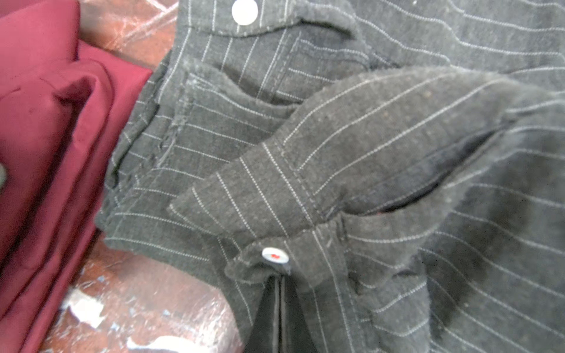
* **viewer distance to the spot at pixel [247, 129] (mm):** 92
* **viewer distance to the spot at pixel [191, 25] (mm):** 92
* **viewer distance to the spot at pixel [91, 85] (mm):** 101
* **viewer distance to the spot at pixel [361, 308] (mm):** 89
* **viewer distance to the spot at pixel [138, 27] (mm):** 135
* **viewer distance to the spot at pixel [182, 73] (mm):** 93
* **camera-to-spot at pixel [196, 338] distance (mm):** 100
